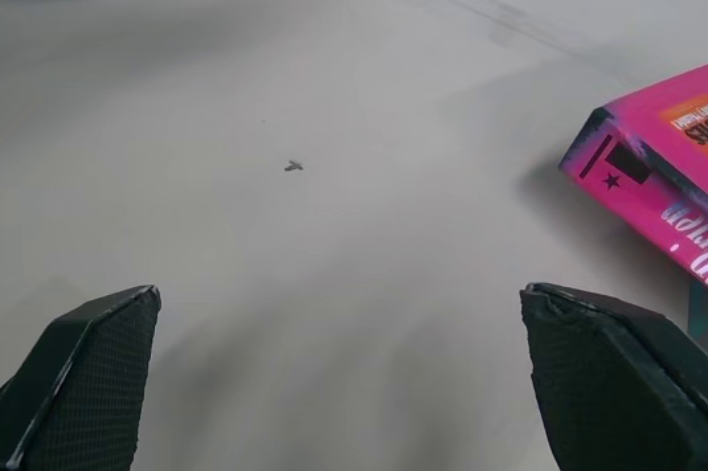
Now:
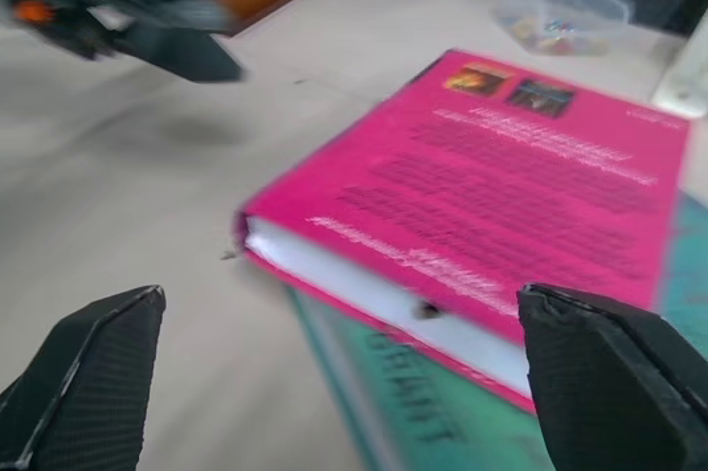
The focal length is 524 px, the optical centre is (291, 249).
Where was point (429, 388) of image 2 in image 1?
hidden
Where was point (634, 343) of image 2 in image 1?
on the gripper
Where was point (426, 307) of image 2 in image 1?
moved
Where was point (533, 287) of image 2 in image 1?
on the gripper
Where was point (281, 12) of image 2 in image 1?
out of view
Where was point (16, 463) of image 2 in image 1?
on the gripper
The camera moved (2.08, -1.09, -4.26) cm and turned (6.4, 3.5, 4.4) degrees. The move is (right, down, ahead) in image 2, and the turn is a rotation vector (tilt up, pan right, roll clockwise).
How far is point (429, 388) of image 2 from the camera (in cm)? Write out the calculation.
In image 1: hidden, so can't triangulate
Depth ≈ 21.0 cm
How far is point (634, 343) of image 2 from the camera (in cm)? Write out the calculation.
In image 1: it moves with the camera, so can't triangulate
Depth ≈ 7.0 cm
